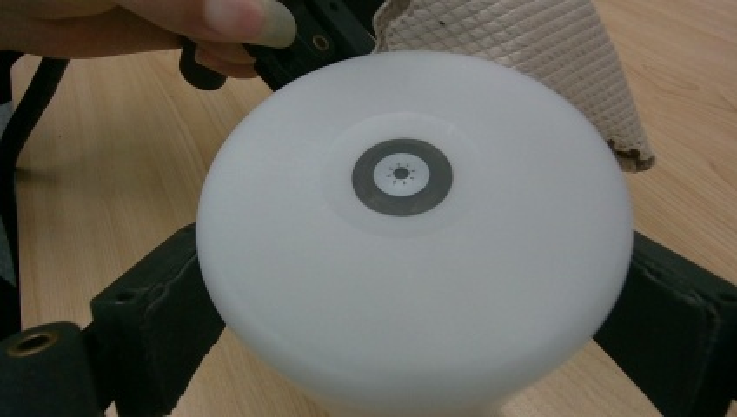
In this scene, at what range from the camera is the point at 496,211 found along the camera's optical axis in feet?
0.205

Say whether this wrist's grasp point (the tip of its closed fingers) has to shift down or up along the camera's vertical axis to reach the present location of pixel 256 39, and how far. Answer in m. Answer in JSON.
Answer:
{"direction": "up", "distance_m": 0.053}

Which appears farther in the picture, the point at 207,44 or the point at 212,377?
the point at 212,377

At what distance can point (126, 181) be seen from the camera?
0.250m

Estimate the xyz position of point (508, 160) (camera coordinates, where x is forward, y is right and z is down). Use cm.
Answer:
(6.7, 2.5, -0.8)

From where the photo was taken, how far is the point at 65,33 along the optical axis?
15.2 cm

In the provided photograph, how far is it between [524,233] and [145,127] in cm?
29.8

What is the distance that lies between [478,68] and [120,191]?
24.9 cm

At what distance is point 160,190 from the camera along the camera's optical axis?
9.53 inches

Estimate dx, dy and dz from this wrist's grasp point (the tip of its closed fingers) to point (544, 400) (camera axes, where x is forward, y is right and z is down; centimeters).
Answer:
(4.0, 6.3, 7.2)

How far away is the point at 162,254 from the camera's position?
2.84 inches

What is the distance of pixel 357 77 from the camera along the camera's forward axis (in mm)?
79

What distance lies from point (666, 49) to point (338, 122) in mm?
308

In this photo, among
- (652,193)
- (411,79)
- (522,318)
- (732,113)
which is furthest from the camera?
(732,113)

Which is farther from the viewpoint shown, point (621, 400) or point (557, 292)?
point (621, 400)

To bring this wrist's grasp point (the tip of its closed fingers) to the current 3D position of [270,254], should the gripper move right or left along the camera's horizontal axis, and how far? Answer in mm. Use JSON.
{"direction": "left", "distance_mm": 25}

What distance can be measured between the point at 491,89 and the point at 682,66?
0.271 m

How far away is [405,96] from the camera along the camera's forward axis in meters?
0.075

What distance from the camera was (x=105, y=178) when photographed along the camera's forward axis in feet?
0.832

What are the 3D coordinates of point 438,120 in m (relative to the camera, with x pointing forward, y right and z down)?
(0.072, 0.014, -0.017)

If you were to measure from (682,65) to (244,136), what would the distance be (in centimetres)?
31.2

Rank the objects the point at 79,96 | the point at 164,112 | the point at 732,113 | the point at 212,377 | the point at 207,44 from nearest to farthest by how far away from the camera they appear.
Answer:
the point at 207,44 → the point at 212,377 → the point at 732,113 → the point at 164,112 → the point at 79,96

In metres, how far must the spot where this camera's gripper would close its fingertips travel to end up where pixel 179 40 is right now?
0.136

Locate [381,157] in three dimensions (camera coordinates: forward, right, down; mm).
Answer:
(69, 2, -9)

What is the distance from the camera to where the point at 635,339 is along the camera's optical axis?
0.231 ft

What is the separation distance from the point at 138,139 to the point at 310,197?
10.37 inches

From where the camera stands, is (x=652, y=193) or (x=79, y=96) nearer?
(x=652, y=193)
